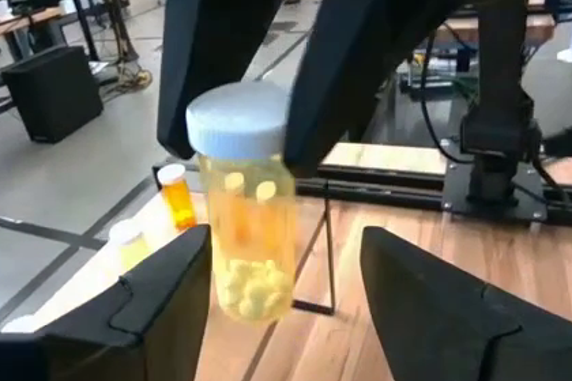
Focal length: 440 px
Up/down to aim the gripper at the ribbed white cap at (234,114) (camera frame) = up
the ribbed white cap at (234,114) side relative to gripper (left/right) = left
